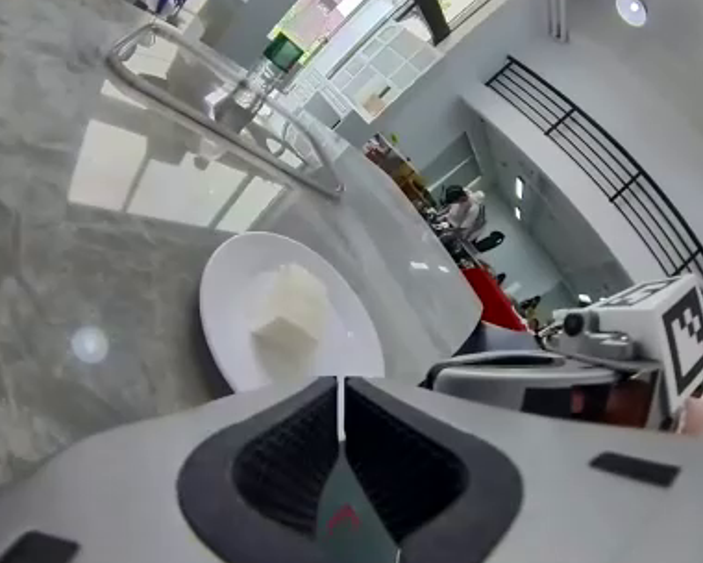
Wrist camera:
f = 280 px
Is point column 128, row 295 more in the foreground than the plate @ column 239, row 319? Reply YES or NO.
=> YES
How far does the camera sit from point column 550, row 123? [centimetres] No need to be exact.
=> 369 cm from the camera.
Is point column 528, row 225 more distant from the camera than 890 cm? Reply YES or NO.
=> NO
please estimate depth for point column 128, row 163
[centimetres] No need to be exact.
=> Roughly 14 cm.
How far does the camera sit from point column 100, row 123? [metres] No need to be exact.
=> Depth: 0.13 m.
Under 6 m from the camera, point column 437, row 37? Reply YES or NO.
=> YES
